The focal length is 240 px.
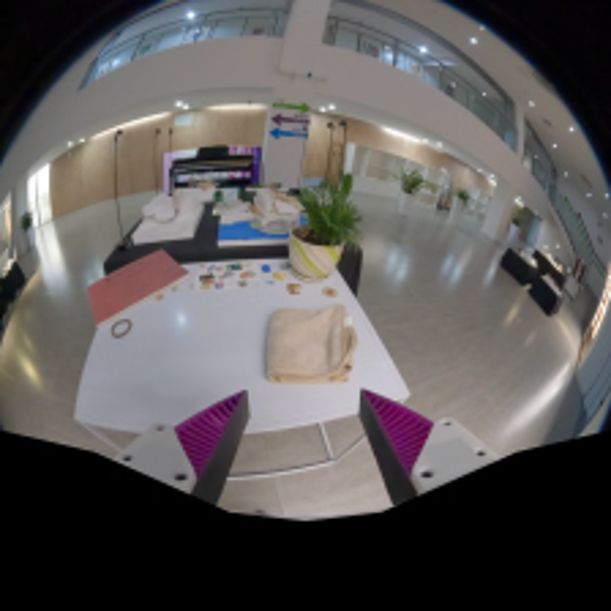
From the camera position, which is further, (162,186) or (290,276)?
(162,186)

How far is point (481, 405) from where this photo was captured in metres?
1.35

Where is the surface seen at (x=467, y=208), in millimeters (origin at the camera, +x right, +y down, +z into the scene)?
(5214, -3090, 5892)

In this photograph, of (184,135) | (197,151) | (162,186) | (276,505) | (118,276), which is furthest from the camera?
(162,186)

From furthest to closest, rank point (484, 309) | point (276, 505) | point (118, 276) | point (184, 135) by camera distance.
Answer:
point (184, 135) → point (484, 309) → point (276, 505) → point (118, 276)

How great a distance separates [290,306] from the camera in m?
0.69

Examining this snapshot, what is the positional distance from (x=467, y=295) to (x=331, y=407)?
296.6 cm

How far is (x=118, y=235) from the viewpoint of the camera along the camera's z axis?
262.1 cm

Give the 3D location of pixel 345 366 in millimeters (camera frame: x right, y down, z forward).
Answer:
(87, 139, 517)

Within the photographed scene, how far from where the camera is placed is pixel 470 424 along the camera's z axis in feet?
4.02

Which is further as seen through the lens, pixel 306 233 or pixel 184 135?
pixel 184 135

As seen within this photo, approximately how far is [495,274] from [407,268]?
7.900ft

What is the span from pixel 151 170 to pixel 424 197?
7.41 m

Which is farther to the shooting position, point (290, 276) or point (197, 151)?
point (197, 151)

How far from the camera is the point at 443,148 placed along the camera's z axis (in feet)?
14.56

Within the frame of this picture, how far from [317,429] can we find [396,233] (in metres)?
3.58

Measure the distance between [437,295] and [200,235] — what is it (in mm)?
2468

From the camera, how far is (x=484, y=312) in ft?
7.73

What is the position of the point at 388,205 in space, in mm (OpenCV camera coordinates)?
(2030, -2421, 5268)

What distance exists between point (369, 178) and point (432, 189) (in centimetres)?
207.3

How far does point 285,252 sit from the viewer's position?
1005mm

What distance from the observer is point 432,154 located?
5.20 metres

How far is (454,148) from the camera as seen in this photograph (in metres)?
3.84
